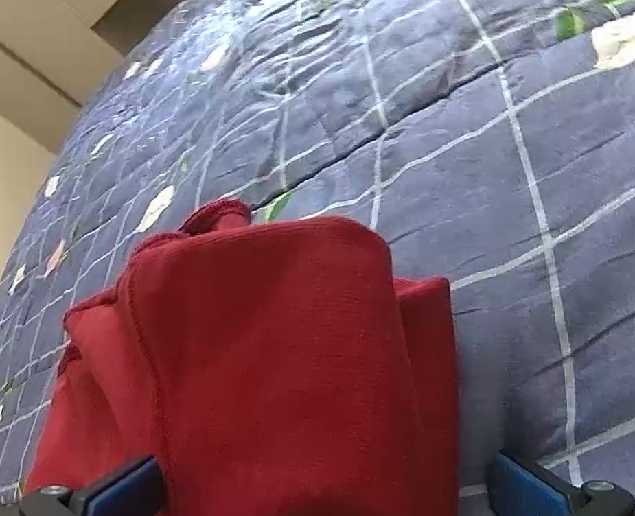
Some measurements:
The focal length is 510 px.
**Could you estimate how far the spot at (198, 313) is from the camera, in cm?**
13.3 cm

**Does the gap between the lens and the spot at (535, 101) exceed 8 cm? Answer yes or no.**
Yes

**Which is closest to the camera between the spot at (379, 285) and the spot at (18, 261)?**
The spot at (379, 285)

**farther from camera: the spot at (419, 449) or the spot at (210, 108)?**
The spot at (210, 108)

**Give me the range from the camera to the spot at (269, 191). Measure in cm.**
28.6 cm

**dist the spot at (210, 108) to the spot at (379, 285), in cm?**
38.1 cm

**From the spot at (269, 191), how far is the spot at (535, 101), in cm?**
15.2 cm

